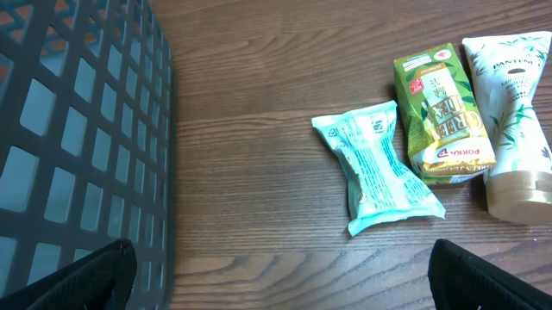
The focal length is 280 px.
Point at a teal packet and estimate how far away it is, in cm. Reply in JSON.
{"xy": [392, 197], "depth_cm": 23.9}
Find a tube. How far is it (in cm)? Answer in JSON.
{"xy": [506, 57], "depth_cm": 27.2}
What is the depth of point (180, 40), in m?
0.415
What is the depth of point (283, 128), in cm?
32.5
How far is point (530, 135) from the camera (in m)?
0.222
